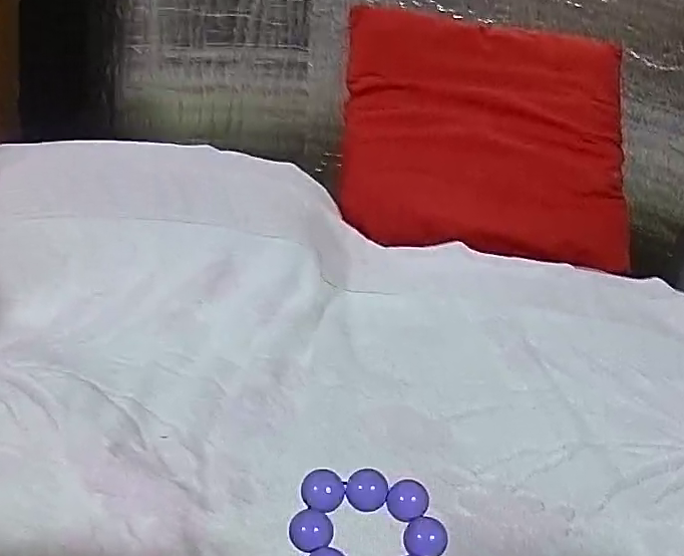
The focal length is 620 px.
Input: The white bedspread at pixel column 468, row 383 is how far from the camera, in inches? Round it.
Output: 16
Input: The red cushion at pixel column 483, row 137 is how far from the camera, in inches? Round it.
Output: 31
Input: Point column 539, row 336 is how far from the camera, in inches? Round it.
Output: 19
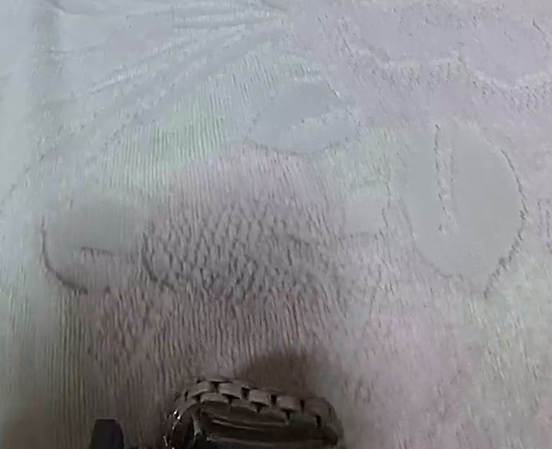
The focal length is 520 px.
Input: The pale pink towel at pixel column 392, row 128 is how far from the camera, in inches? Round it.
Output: 7
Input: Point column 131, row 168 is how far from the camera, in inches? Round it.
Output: 7
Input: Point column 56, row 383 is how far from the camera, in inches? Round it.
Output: 5
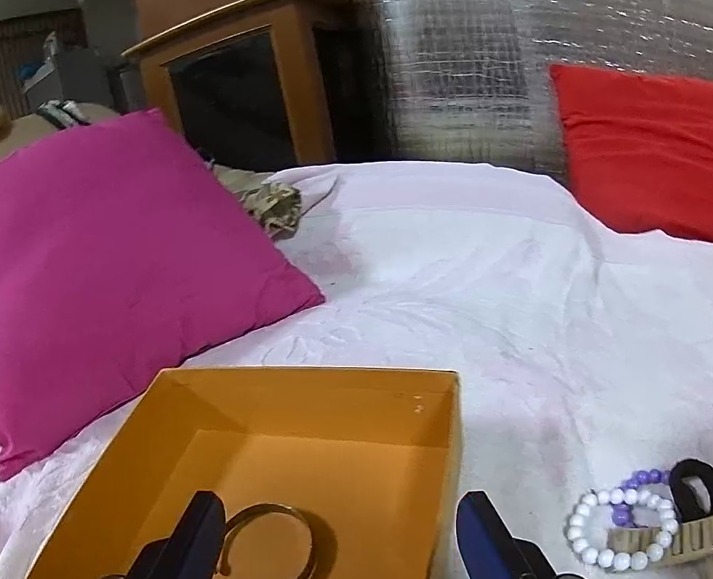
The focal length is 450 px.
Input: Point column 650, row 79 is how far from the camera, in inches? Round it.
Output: 28
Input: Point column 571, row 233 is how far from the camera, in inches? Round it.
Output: 20
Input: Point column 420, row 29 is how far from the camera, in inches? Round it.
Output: 34
